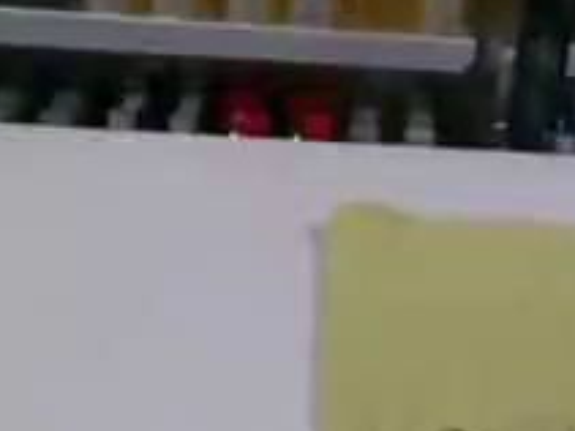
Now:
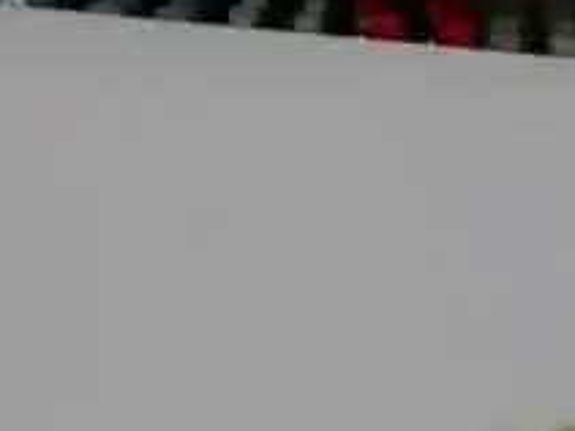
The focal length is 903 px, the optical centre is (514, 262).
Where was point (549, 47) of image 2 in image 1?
[405, 137]
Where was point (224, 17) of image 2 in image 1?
[104, 121]
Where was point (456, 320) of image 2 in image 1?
[244, 328]
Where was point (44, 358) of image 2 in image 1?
out of view
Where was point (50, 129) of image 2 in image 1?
out of view
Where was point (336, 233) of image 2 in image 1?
[160, 274]
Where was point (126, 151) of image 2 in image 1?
out of view
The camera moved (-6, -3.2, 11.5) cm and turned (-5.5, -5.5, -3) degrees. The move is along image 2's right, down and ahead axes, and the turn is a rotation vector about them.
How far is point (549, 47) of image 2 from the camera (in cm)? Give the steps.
In image 1: (405, 137)
Lens distortion: small
With the camera's turn undone = (405, 137) rotated by (5.5, 5.5, 3) degrees = (500, 45)
Disparity in x = 500 - 549 = -49 px
Pixels from centre = 500 - 514 = -14 px
Depth = (focal length * move right - pixels from centre * move ahead) / disparity = (903 * (-6) - (-14) * 11.5) / (-49) = (-5418 - (-161)) / (-49) = -5257 / (-49) = 107.3 cm
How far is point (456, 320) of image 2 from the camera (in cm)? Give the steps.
In image 1: (244, 328)
Lens distortion: small
With the camera's turn undone = (244, 328) rotated by (5.5, 5.5, 3) degrees = (336, 229)
Disparity in x = 336 - 456 = -120 px
Pixels from centre = 336 - 514 = -178 px
Depth = (focal length * move right - pixels from centre * move ahead) / disparity = (903 * (-6) - (-178) * 11.5) / (-120) = (-5418 - (-2047)) / (-120) = -3371 / (-120) = 28.1 cm
